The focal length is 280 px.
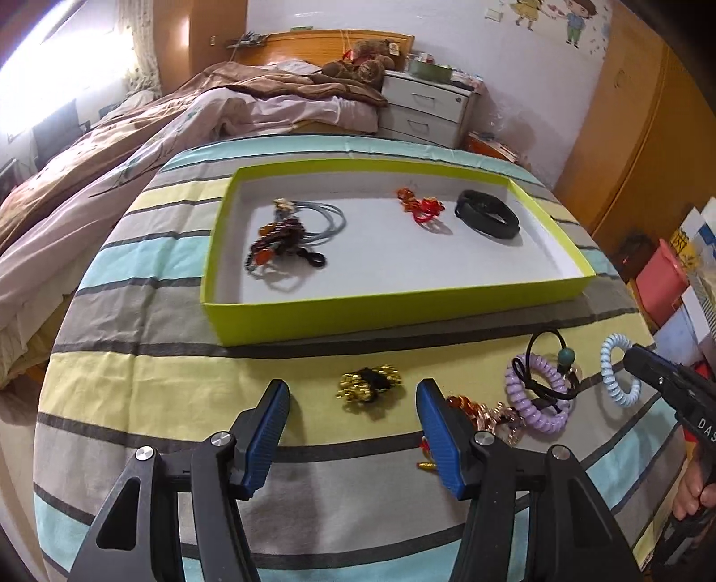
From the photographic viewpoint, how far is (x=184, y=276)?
155 millimetres

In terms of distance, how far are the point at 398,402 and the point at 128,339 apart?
15.7 centimetres

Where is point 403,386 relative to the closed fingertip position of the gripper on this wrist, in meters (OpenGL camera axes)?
(0.024, -0.001, -0.002)

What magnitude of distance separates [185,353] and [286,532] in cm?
10.1

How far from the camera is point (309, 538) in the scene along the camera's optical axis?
8.5 centimetres

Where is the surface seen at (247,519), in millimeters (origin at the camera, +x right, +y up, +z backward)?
(-45, -87, -86)

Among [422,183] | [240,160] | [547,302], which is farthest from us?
[240,160]

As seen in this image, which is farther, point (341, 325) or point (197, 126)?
point (197, 126)

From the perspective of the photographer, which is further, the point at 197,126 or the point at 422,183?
the point at 197,126

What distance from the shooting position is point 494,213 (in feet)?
0.800

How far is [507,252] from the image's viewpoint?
0.208 meters

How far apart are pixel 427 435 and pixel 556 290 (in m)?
0.149

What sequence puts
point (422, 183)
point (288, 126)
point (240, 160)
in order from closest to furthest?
point (422, 183), point (240, 160), point (288, 126)

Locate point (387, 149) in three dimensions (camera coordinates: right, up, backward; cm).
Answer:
(4.2, 21.3, -31.1)

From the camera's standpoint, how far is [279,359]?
133 millimetres

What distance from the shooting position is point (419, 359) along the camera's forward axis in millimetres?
142

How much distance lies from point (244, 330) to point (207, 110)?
0.658 meters

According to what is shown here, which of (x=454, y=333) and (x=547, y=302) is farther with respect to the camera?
(x=547, y=302)

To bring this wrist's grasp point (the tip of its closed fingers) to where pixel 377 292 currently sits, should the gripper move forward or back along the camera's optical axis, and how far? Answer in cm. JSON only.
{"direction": "forward", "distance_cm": 3.3}

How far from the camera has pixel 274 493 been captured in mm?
95

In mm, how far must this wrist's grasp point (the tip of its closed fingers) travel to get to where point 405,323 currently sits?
44

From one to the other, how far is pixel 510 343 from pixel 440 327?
5.0 centimetres

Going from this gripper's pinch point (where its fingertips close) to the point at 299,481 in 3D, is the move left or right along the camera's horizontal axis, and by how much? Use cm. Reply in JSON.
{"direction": "left", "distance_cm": 2.4}

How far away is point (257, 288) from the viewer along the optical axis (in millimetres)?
155

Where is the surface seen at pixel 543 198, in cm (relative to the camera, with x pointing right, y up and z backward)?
(27.9, 16.9, -31.1)

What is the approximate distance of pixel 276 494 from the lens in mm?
95

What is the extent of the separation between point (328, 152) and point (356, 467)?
12.43 inches
